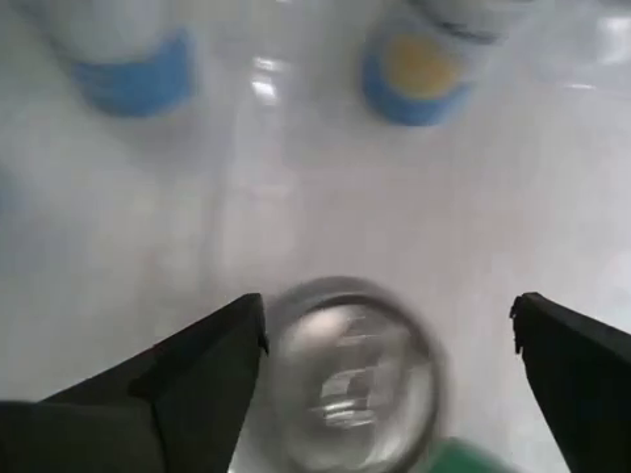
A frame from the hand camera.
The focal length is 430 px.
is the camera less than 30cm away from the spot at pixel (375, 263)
Yep.

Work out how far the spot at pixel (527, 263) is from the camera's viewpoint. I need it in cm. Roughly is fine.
25cm.

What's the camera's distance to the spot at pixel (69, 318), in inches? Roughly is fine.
Roughly 9in.

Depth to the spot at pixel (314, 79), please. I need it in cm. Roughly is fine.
About 26cm.

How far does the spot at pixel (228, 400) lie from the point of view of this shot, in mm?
Roughly 85mm from the viewpoint.

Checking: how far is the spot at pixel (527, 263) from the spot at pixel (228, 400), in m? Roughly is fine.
Roughly 0.23m in a straight line.

